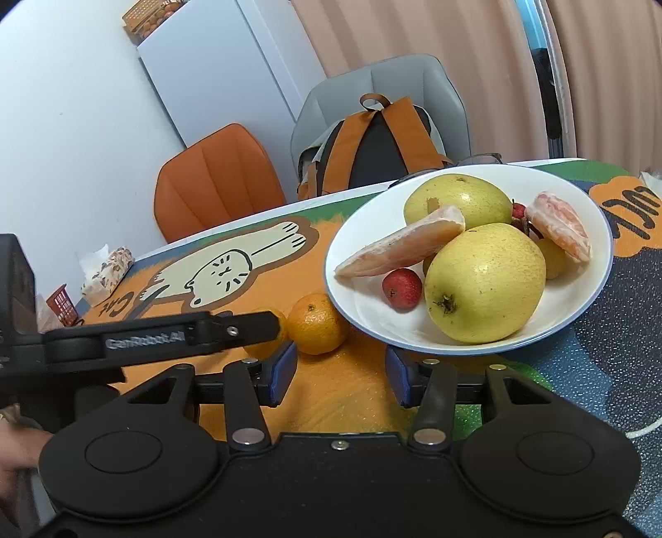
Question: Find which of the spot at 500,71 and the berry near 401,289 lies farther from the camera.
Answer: the spot at 500,71

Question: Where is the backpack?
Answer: The backpack is on the grey chair.

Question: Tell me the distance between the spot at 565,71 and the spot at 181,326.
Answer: 155.2 centimetres

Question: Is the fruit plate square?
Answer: Round.

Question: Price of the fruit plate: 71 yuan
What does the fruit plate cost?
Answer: The fruit plate costs 71 yuan.

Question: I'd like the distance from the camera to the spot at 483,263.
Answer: 13.0 centimetres

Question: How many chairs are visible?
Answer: Two chairs.

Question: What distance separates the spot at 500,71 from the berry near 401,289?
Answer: 134.9 centimetres

